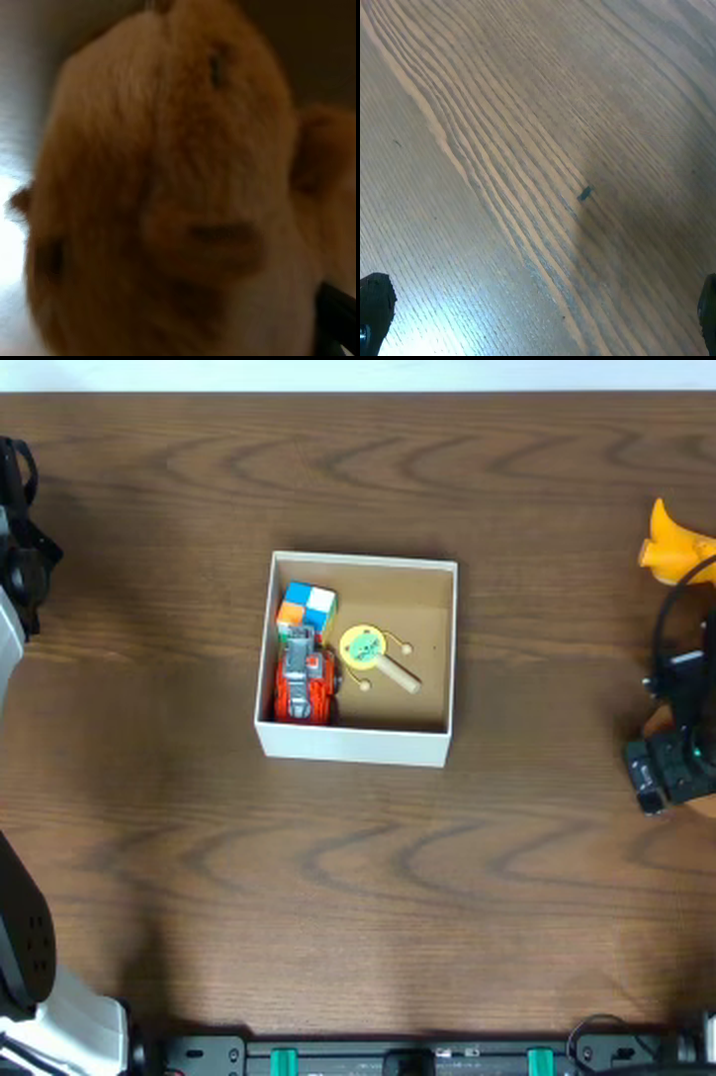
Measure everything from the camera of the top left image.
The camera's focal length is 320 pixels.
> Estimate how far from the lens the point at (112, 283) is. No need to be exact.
8 centimeters
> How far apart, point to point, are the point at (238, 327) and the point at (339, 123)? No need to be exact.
9 centimeters
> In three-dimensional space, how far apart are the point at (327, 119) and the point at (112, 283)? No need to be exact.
10 centimeters
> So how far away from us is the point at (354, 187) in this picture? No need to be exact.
15 centimeters
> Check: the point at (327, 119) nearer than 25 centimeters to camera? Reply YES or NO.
YES
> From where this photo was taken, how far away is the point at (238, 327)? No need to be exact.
8 centimeters
